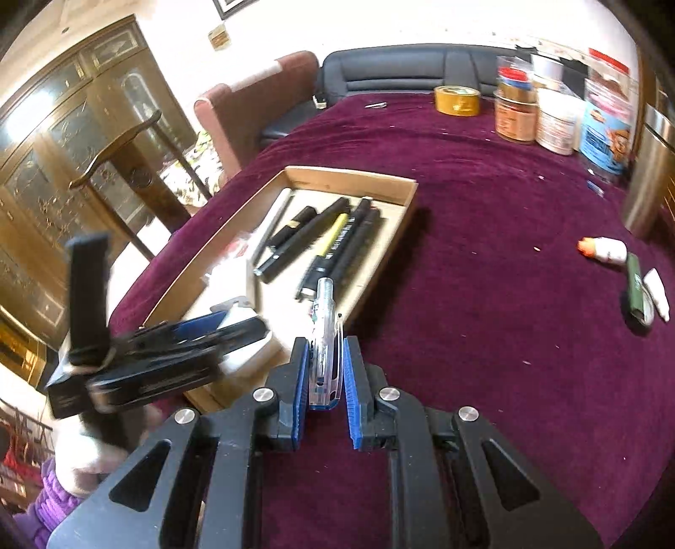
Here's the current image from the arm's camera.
From the camera, how far is the spot at (x=158, y=272)? -> ~354 mm
Please compare the spot at (x=143, y=217) and the spot at (x=306, y=201) and say which is nearer to the camera. -> The spot at (x=306, y=201)
depth from camera for the spot at (x=433, y=121) -> ~421 mm
Give the depth of the spot at (x=433, y=307) relative to the camera. -> ~207 mm
